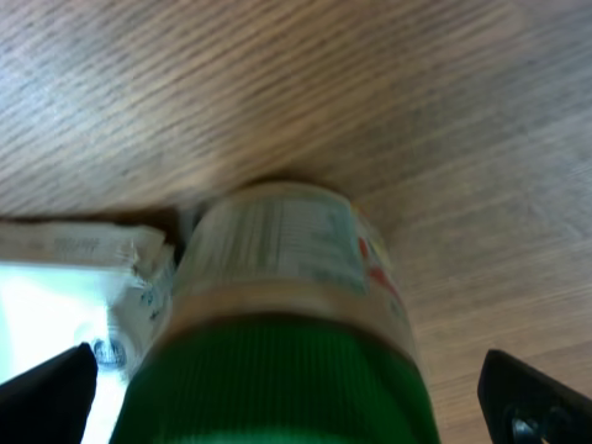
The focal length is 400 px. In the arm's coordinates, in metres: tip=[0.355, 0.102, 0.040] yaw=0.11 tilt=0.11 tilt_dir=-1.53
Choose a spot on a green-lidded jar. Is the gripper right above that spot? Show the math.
Green-lidded jar: at (281, 365)
Where the gripper would land: (289, 246)
Offset right in the image ≈ 0.000 m
Offset up in the image ≈ 0.024 m, ignoring height (the point only appears below the landing spot because of the viewpoint)
Image right, in the arm's axes = (cos(yaw), sin(yaw)) = (cos(0.11), sin(0.11)) = (0.994, 0.110)
Image up, in the arm's axes = (-sin(yaw), cos(yaw)) = (-0.110, 0.994)
Move = offset right × image right + offset up × image up = 0.000 × (0.994, 0.110) + 0.024 × (-0.110, 0.994) = (-0.003, 0.024) m
Target = tip + move = (0.355, 0.102) + (-0.003, 0.024) = (0.352, 0.126) m
Length of the move = √((-0.003)² + 0.024²) = 0.024 m
Lined up (within 0.02 m)? 0.024 ≥ 0.02, so no
